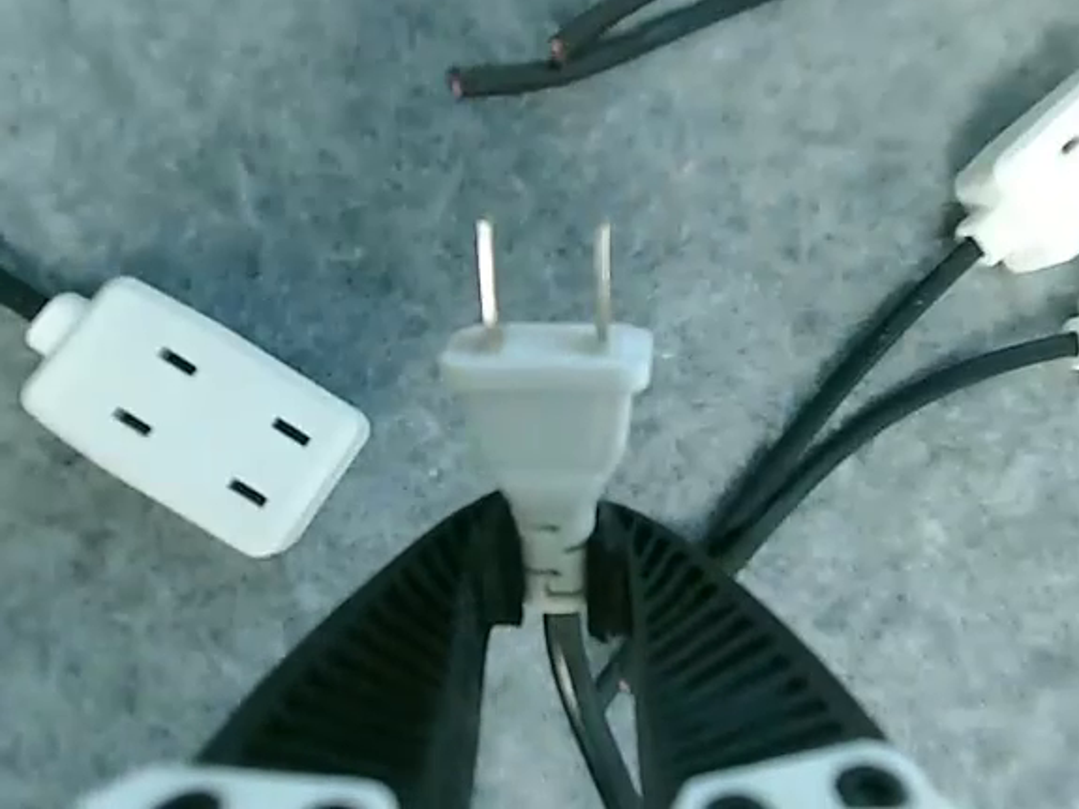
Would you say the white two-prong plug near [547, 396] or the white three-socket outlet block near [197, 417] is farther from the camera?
The white three-socket outlet block
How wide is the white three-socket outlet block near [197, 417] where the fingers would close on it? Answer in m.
Approximately 0.030 m
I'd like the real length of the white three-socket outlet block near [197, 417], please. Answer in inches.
Approximately 2.3 in
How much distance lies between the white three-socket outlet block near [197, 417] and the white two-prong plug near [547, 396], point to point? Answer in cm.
Approximately 7.4 cm
